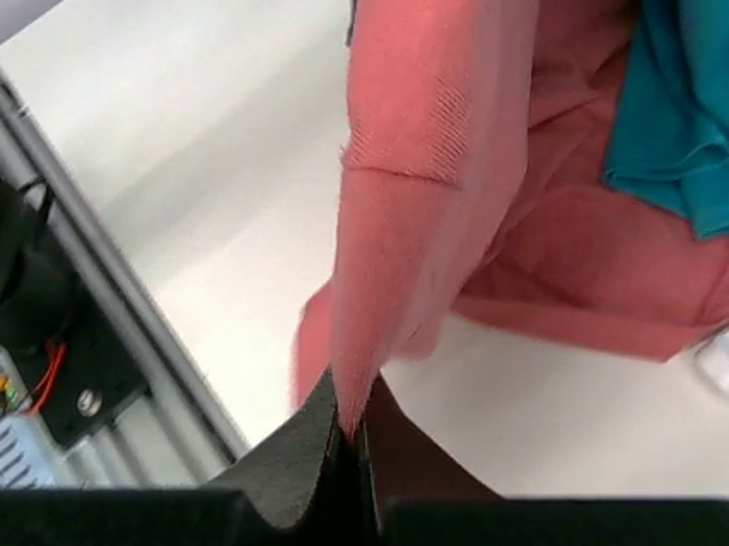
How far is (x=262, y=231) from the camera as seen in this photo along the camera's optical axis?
0.464 meters

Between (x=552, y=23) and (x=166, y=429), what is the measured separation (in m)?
0.354

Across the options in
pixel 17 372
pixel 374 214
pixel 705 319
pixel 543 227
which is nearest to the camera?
pixel 374 214

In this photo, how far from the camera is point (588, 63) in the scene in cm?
43.2

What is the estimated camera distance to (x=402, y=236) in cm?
11.2

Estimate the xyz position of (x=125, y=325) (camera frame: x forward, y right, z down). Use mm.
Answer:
(452, -163, 36)

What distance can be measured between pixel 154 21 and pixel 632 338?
1.548ft

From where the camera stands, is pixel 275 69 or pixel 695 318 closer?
pixel 695 318

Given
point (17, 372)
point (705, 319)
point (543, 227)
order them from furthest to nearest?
point (17, 372), point (543, 227), point (705, 319)

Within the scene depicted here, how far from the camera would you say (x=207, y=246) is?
46.8 centimetres

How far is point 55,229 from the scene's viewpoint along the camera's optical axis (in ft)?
1.649

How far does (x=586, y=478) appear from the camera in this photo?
0.350 meters

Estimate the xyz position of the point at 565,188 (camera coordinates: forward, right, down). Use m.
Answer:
(0.407, 0.122, -0.051)

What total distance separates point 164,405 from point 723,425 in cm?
32.4

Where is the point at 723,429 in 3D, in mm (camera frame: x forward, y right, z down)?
(347, 189, 82)

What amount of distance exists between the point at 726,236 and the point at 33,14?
62.2cm

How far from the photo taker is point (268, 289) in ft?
1.452

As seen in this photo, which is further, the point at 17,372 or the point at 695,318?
the point at 17,372

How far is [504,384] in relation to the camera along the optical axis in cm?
38.2

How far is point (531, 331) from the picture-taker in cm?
38.8

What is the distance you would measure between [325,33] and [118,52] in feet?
0.610

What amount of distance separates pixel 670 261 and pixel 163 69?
1.370ft

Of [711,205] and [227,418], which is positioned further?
[227,418]
